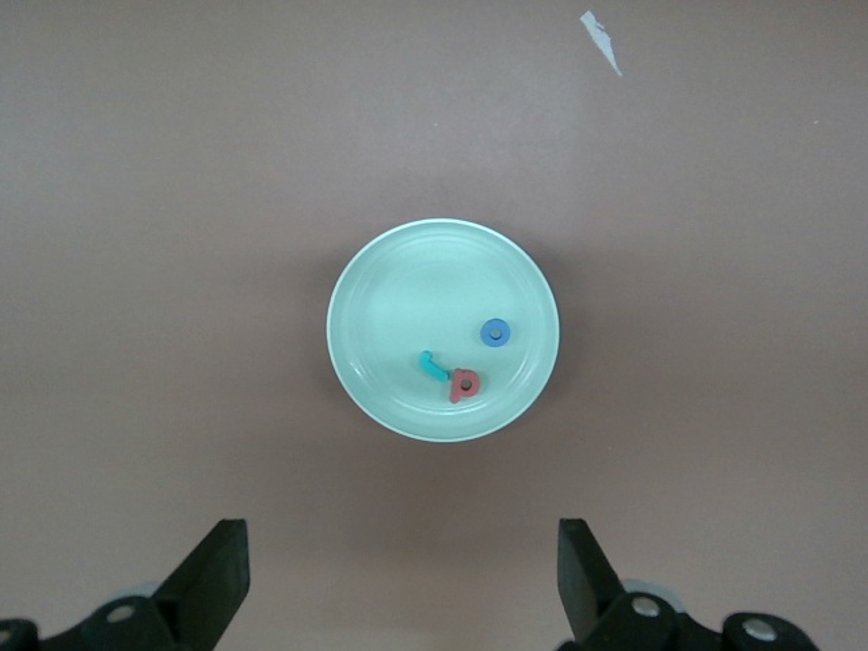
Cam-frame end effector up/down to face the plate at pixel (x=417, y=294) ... up
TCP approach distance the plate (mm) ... 305
